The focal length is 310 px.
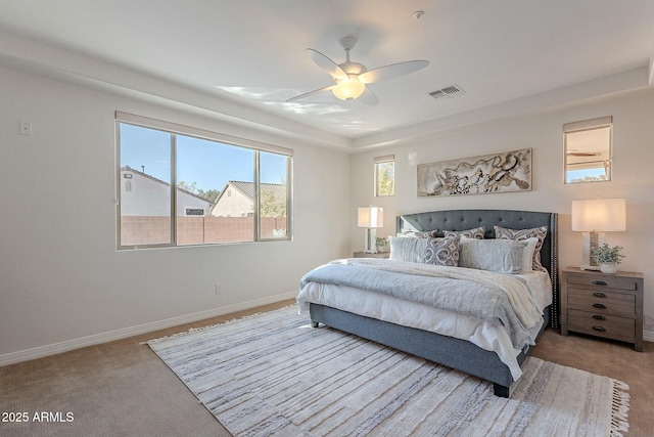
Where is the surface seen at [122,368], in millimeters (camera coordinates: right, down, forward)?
(-1690, 1239, 2590)

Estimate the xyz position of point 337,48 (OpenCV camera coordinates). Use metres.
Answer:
(0.09, -1.42, 2.63)

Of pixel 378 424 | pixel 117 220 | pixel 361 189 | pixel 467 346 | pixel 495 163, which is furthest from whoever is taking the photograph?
pixel 361 189

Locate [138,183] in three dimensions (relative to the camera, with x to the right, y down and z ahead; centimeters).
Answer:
(-207, -38, 345)

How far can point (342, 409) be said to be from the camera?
204 centimetres

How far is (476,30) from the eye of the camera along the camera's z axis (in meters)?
2.35

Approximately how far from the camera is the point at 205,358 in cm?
277

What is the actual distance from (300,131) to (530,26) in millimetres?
3028

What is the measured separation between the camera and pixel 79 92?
301 cm

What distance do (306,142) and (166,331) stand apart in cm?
330

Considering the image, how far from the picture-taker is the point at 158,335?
10.9ft

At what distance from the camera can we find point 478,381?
93.4 inches

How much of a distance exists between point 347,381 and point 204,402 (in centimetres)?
102

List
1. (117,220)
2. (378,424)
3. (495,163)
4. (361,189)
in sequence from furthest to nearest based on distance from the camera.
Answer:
(361,189) → (495,163) → (117,220) → (378,424)

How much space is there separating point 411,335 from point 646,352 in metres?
2.21

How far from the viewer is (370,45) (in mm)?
2572

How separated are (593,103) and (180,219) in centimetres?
484

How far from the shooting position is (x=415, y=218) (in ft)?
15.9

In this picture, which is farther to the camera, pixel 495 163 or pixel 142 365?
pixel 495 163

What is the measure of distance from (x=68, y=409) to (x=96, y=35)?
271 centimetres

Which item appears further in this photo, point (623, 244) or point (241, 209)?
point (241, 209)

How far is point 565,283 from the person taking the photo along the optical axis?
3.28 metres

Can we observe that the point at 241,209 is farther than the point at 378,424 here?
Yes
